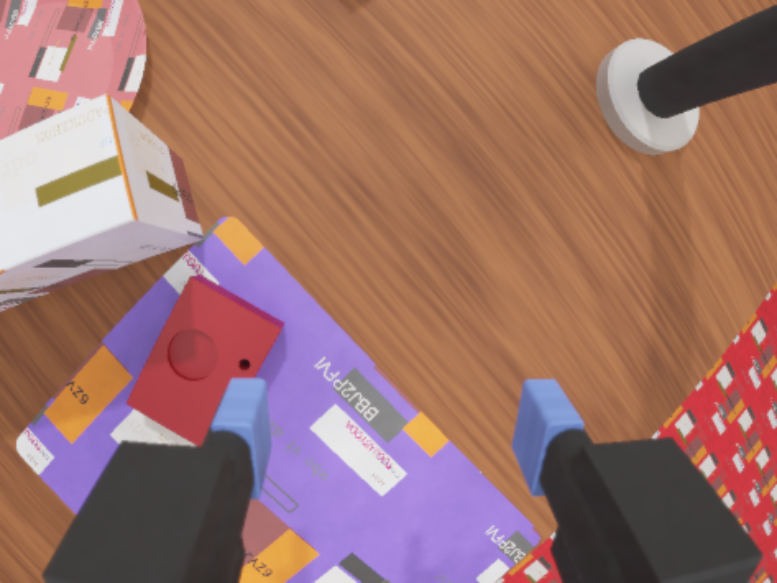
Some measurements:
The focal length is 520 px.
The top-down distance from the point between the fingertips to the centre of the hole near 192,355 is 9.0 cm.
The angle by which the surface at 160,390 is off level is 0 deg.
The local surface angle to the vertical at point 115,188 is 89 deg.
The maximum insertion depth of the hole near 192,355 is 0.6 cm.
